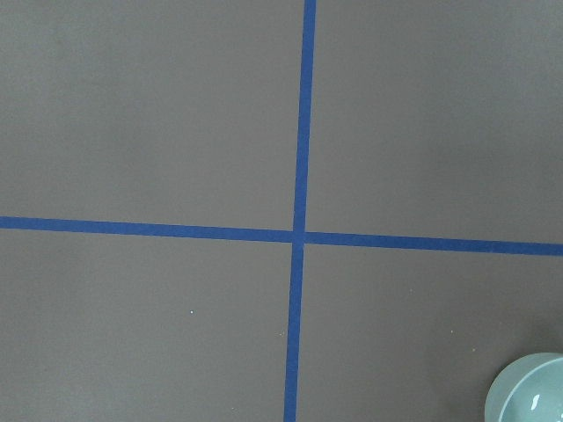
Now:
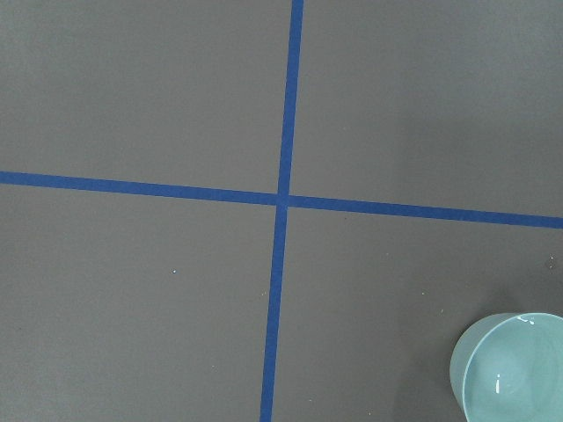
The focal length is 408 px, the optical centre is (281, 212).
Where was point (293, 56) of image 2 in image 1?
[304, 91]
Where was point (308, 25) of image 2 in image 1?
[318, 59]
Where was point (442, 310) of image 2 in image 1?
[474, 350]
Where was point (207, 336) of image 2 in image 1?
[226, 377]
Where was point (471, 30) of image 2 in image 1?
[492, 50]
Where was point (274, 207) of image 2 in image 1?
[289, 245]
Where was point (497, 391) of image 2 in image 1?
out of view
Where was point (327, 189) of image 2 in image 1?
[344, 224]
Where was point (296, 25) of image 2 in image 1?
[307, 59]
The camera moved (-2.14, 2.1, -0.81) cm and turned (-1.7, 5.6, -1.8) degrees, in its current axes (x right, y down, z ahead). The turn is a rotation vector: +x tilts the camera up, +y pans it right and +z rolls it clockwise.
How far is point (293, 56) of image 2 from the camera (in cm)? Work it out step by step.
Same point in image 1: (304, 91)
Lens distortion: small
Corrected for the turn = (304, 91) rotated by (1.7, -5.6, 1.8) degrees = (268, 78)
Parallax in x = 268 - 293 = -25 px
Pixels from centre = 268 - 281 = -13 px
Depth = (focal length × move right - pixels from centre × move ahead) / parallax = (408 × (-2.14) - (-13) × (-0.81)) / (-25) = (-873.12 - 10.53) / (-25) = -883.65 / (-25) = 35.3 cm
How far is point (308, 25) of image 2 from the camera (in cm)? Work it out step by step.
Same point in image 1: (318, 59)
Lens distortion: small
Corrected for the turn = (318, 59) rotated by (1.7, -5.6, 1.8) degrees = (283, 46)
Parallax in x = 283 - 308 = -25 px
Pixels from centre = 283 - 281 = 2 px
Depth = (focal length × move right - pixels from centre × move ahead) / parallax = (408 × (-2.14) - 2 × (-0.81)) / (-25) = (-873.12 - (-1.62)) / (-25) = -871.5 / (-25) = 34.9 cm
